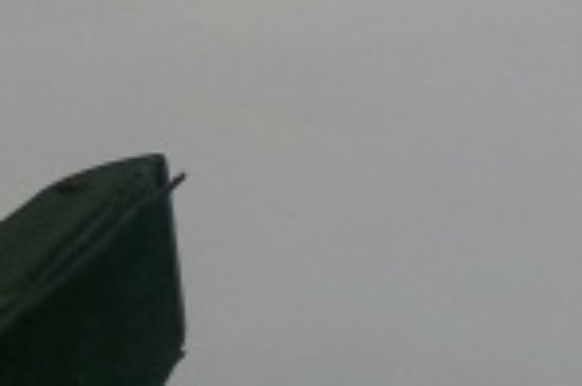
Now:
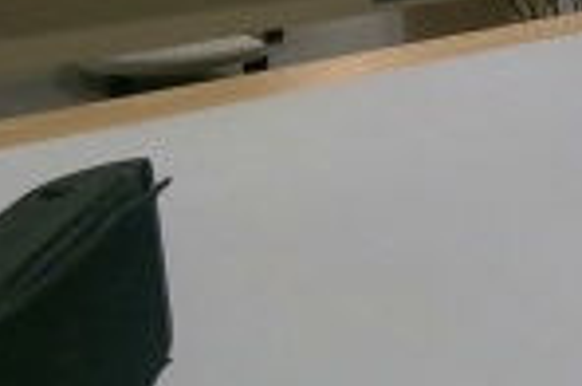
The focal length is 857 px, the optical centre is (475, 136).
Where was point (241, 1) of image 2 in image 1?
out of view
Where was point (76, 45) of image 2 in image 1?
out of view
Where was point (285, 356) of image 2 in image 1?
[319, 194]
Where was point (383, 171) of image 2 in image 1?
[428, 19]
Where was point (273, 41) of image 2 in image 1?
out of view
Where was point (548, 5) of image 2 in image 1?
out of view
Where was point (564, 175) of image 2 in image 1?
out of view
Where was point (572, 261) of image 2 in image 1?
out of view
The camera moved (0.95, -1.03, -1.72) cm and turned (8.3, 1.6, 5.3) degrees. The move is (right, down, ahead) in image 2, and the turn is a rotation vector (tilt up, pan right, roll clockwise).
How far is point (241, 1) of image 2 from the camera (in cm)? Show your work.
In image 1: out of view, so can't triangulate
Depth by eye ≈ 154.2 cm
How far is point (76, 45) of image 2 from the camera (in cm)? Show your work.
In image 1: out of view, so can't triangulate
Depth by eye ≈ 142.2 cm
